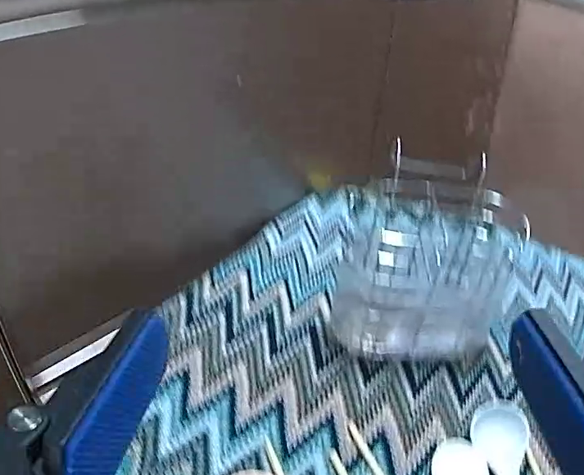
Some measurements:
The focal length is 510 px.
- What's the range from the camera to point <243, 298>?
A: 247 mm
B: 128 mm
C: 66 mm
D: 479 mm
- D
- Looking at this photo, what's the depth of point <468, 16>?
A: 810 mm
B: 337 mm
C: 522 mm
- A
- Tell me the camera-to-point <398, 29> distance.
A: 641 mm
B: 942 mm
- A
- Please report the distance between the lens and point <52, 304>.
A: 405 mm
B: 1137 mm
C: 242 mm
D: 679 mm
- A
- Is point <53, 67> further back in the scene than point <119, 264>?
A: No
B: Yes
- A
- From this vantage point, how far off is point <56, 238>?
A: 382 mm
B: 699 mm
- A
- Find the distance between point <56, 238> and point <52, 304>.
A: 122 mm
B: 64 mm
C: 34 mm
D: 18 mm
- B
